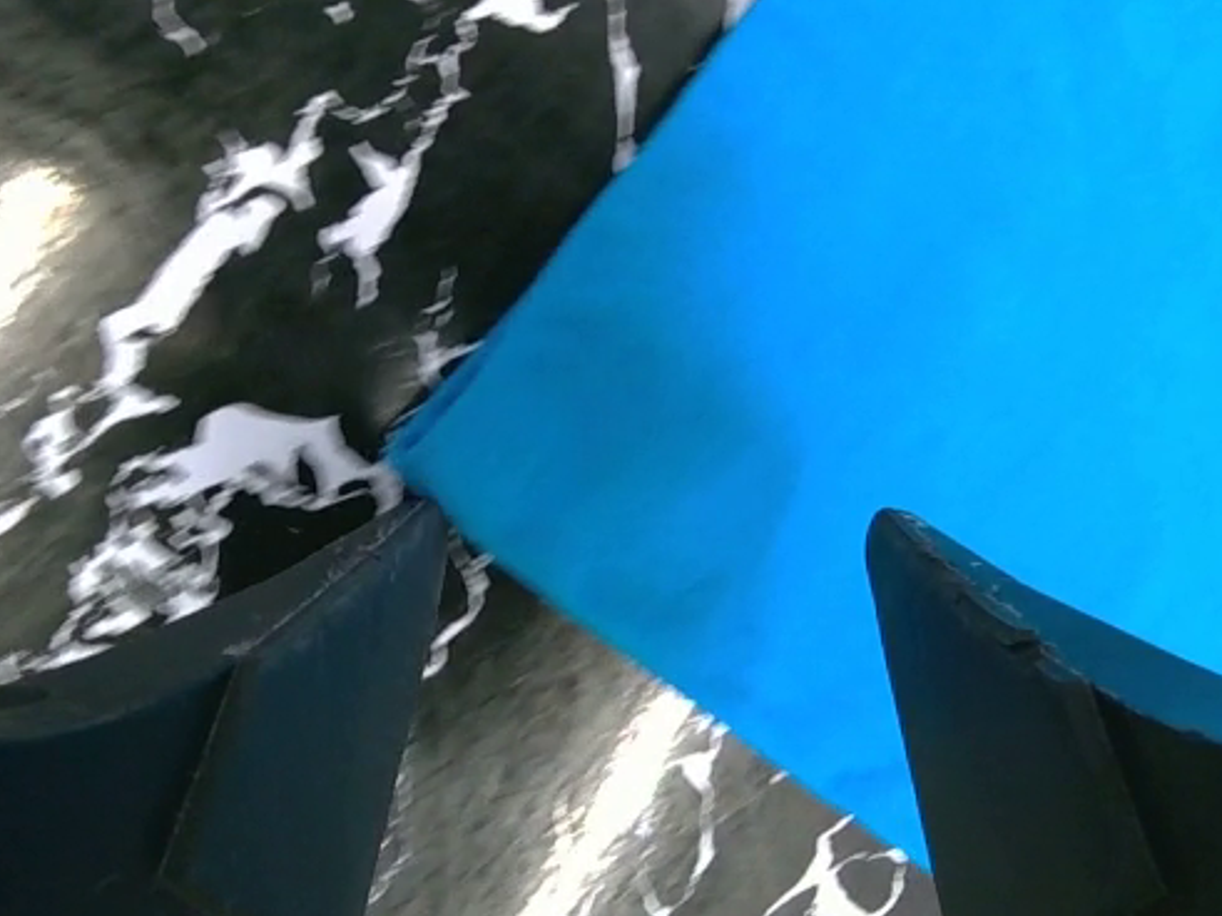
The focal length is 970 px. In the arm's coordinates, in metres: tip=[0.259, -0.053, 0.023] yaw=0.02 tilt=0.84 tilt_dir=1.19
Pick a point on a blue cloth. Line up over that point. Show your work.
Blue cloth: pixel (1036, 237)
Spot straight below the gripper: (613, 520)
Offset right in the image ≈ 0.088 m
Offset up in the image ≈ 0.050 m
Image right, in the arm's axes = (cos(yaw), sin(yaw)) = (cos(0.02), sin(0.02)) = (1.000, 0.020)
Image up, in the arm's axes = (-sin(yaw), cos(yaw)) = (-0.020, 1.000)
Move = offset right · image right + offset up · image up = 0.088 · (1.000, 0.020) + 0.050 · (-0.020, 1.000) = (0.087, 0.052) m
New position = tip + move = (0.259, -0.053) + (0.087, 0.052) = (0.346, -0.001) m
Distance to move = √(0.087² + 0.052²) = 0.101 m
Lined up before the move (within 0.02 m)? 0.101 ≥ 0.02, so no
